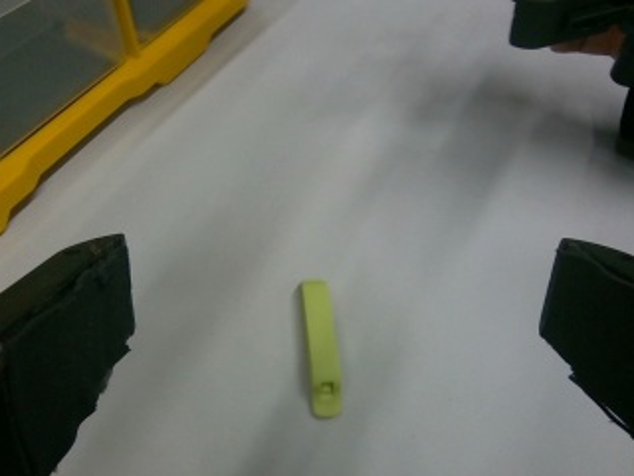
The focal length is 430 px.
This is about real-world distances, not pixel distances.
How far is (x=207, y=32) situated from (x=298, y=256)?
7.59 inches

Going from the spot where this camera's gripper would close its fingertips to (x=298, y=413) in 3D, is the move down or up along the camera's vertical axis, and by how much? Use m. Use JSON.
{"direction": "down", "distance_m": 0.071}

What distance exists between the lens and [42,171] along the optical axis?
233mm

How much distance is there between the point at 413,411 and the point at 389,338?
0.035 m

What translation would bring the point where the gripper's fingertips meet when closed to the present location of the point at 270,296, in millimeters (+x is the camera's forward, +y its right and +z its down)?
(107, -28, 23)

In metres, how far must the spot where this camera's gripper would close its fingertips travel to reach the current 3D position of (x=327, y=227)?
0.135

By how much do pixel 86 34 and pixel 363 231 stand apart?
7.50 inches

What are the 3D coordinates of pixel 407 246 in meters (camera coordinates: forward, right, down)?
(0.247, 0.051, 0.005)

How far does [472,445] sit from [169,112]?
26.0cm

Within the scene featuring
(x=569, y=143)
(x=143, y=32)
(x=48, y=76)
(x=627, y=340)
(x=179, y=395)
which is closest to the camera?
(x=627, y=340)

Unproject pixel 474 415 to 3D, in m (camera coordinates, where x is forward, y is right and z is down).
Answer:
(0.201, 0.072, 0.082)

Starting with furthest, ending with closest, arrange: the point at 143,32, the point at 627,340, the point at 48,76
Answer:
the point at 143,32 → the point at 48,76 → the point at 627,340

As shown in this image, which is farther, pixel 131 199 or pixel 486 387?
pixel 131 199

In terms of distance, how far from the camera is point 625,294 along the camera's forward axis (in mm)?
72

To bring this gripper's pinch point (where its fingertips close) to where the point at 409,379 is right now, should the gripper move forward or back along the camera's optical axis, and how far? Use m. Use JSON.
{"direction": "forward", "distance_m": 0.092}

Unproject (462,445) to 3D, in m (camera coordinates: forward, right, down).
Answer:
(0.193, 0.065, 0.092)

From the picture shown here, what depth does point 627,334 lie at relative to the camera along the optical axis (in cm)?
7.2

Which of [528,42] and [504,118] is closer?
[528,42]

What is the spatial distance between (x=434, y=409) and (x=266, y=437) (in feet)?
0.256

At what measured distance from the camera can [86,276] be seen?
2.75 inches

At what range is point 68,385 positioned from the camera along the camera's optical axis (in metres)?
0.065

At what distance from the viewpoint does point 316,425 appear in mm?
190

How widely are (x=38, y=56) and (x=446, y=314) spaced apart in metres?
0.249

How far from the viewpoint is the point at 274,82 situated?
31.2cm

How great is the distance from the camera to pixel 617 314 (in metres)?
0.073

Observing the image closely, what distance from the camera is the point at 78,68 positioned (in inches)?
9.37

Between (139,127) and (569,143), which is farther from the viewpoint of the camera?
(569,143)
